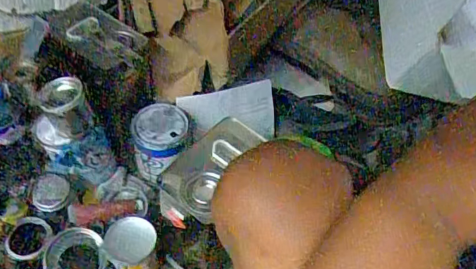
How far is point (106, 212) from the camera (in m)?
0.74
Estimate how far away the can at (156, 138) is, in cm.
84.9
